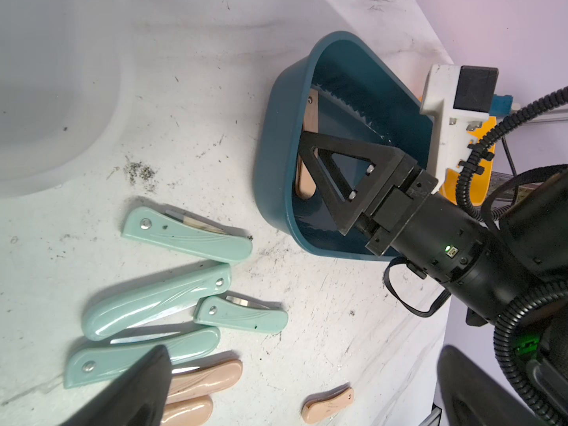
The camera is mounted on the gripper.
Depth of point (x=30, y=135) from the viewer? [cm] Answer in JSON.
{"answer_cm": 15.3}

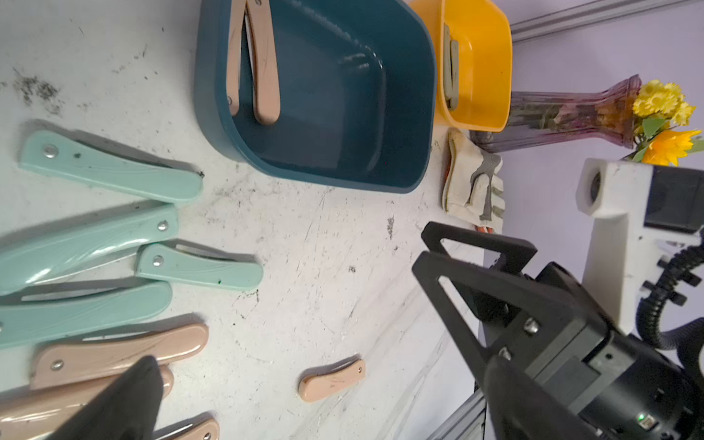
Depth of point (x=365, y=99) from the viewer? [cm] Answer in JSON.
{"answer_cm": 35.8}

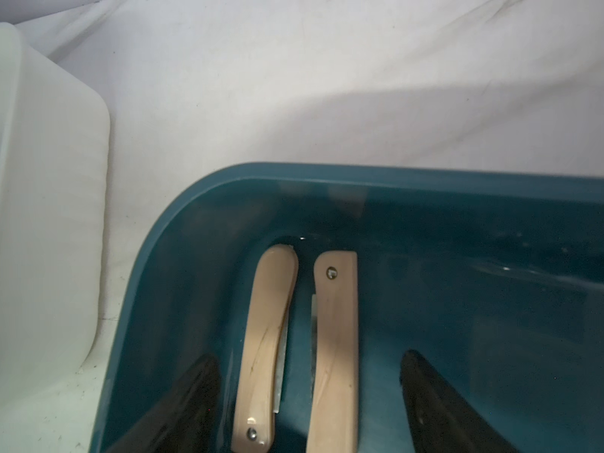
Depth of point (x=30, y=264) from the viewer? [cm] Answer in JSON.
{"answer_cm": 14.9}

